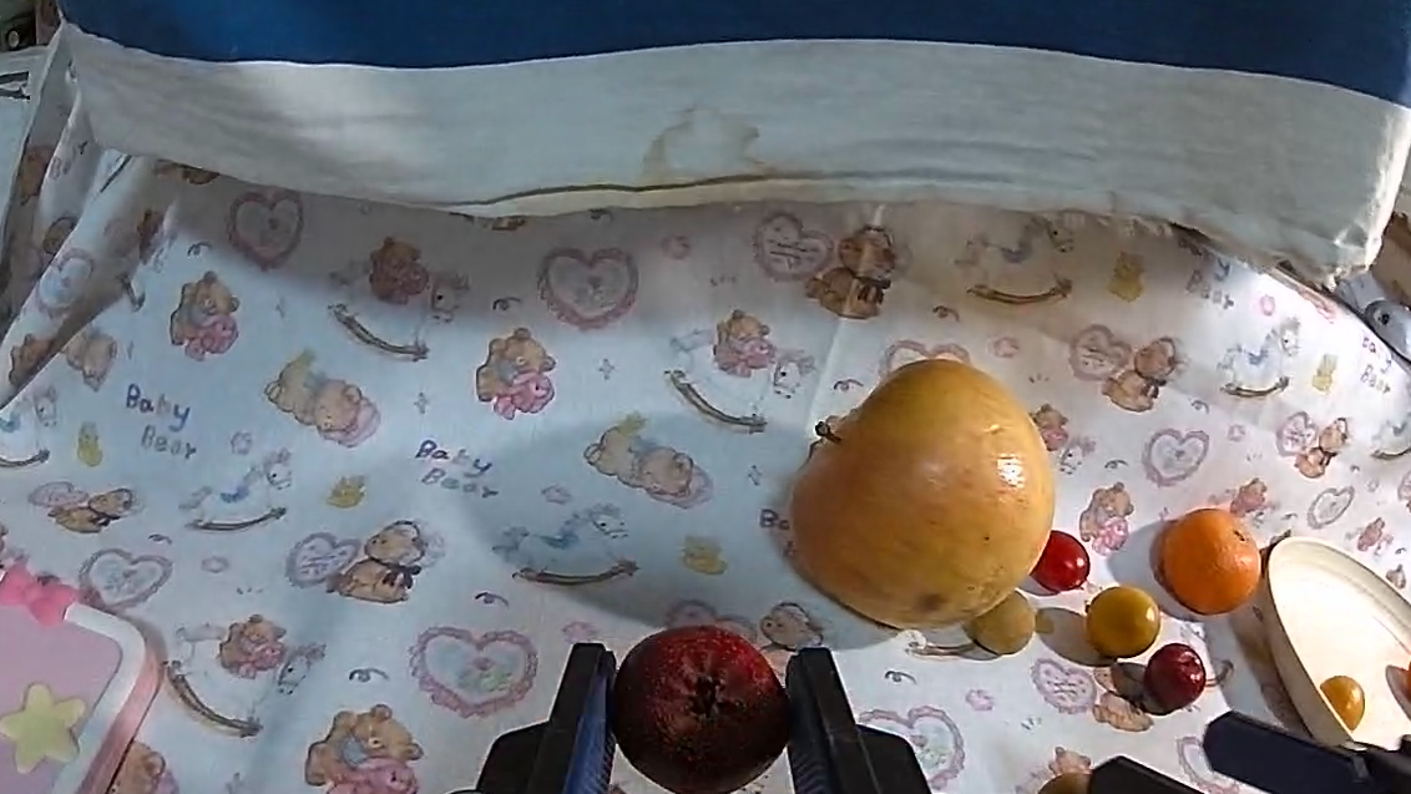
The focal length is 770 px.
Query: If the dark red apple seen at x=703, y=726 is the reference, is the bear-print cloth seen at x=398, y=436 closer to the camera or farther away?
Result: farther
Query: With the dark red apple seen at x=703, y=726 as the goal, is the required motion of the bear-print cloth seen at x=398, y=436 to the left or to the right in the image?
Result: right
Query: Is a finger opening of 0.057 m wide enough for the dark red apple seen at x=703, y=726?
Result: yes
